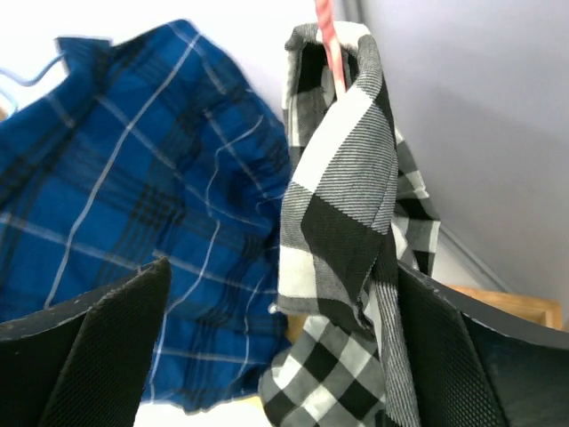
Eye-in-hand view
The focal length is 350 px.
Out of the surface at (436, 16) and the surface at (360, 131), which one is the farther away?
the surface at (436, 16)
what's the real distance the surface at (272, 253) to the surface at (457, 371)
448 mm
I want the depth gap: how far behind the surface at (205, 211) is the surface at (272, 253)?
122 mm
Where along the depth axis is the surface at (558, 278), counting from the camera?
427 mm
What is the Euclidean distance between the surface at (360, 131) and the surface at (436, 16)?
394 mm
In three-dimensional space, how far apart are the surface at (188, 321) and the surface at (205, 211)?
132 mm
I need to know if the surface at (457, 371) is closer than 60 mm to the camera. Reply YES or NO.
NO
